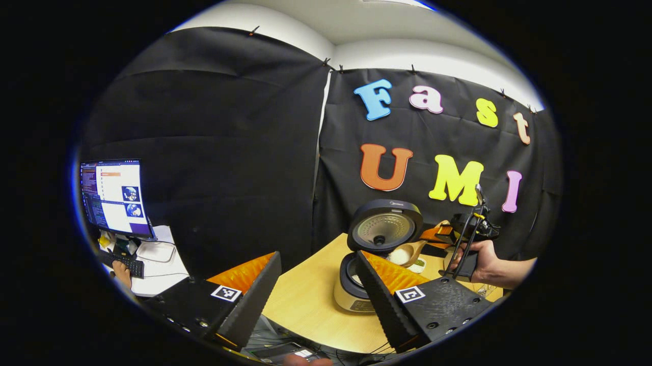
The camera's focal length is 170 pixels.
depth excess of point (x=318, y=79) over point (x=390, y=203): 51.0 cm
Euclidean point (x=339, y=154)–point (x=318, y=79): 62.4 cm
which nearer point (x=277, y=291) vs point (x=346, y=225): point (x=277, y=291)
